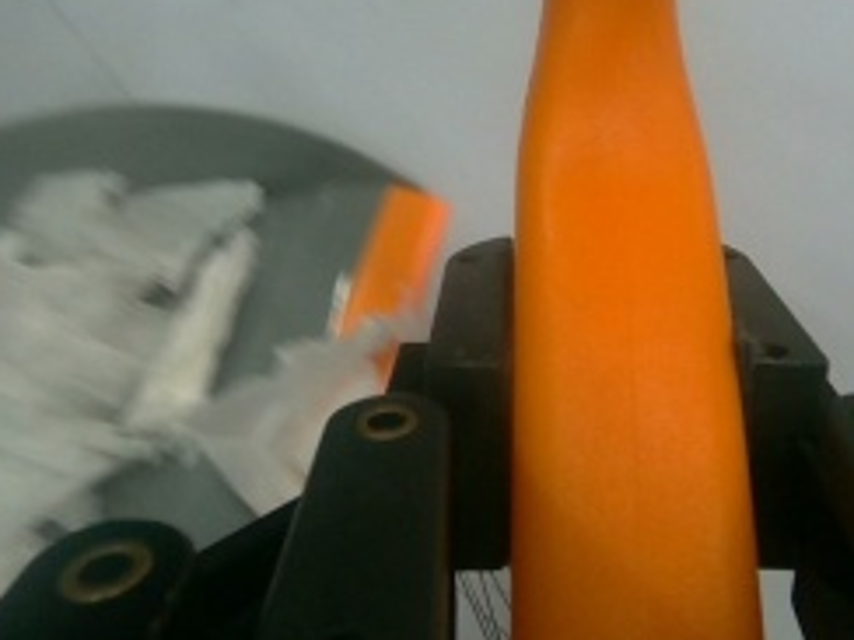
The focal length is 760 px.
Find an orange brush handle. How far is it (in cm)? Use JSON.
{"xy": [635, 547], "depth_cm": 6.9}
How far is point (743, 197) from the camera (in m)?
0.20
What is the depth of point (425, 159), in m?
0.22
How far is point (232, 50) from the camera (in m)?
0.25
